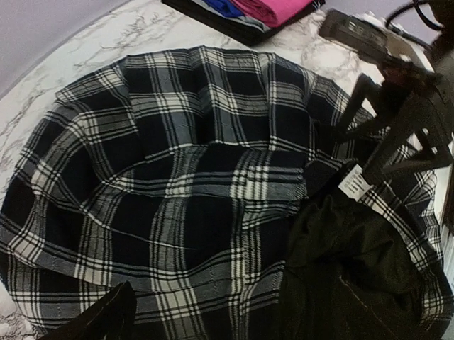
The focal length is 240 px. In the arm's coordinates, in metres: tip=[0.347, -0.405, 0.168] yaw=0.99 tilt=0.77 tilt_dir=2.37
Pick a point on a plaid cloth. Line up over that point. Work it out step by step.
Plaid cloth: pixel (166, 173)
Going straight down, the gripper lands at: (211, 274)
Error right in the image ≈ -0.044 m
Error up in the image ≈ 0.096 m
Image right, in the arm's axes = (cos(yaw), sin(yaw)) = (cos(0.99), sin(0.99)) = (0.549, 0.836)
Image up, in the arm's axes = (-sin(yaw), cos(yaw)) = (-0.836, 0.549)
Move = error right × image right + error up × image up = -0.044 × (0.549, 0.836) + 0.096 × (-0.836, 0.549) = (-0.104, 0.016) m
Target = tip + move = (0.347, -0.405) + (-0.104, 0.016) = (0.243, -0.389) m
Length of the move = √((-0.104)² + 0.016²) = 0.105 m
Lined up already (within 0.02 m)? 0.105 ≥ 0.02, so no
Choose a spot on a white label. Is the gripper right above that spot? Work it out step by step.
White label: pixel (353, 185)
Going straight down, the gripper lands at: (211, 274)
Error right in the image ≈ 0.156 m
Error up in the image ≈ 0.085 m
Image right, in the arm's axes = (cos(yaw), sin(yaw)) = (cos(0.99), sin(0.99)) = (0.549, 0.836)
Image up, in the arm's axes = (-sin(yaw), cos(yaw)) = (-0.836, 0.549)
Move = error right × image right + error up × image up = 0.156 × (0.549, 0.836) + 0.085 × (-0.836, 0.549) = (0.015, 0.177) m
Target = tip + move = (0.347, -0.405) + (0.015, 0.177) = (0.362, -0.228) m
Length of the move = √(0.015² + 0.177²) = 0.178 m
Lined up (within 0.02 m)? 0.178 ≥ 0.02, so no
